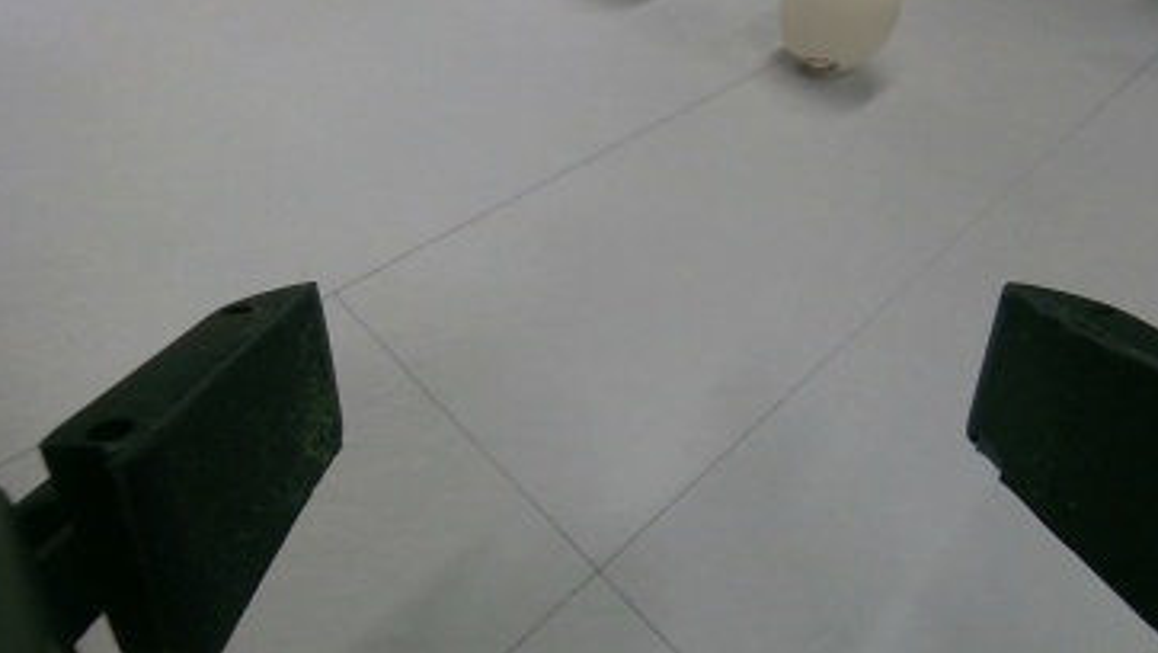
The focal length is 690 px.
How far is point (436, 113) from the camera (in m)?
0.208
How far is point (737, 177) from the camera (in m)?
0.204
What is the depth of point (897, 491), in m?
0.143
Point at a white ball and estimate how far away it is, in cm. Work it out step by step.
Pixel: (830, 40)
Edges: (782, 30), (890, 30)
Size in pixels = 890 - 782 = 108 px
True size ≈ 3.5 cm
Depth = focal length * true size / size in pixels = 690 * 3.5 / 108 = 22.4 cm
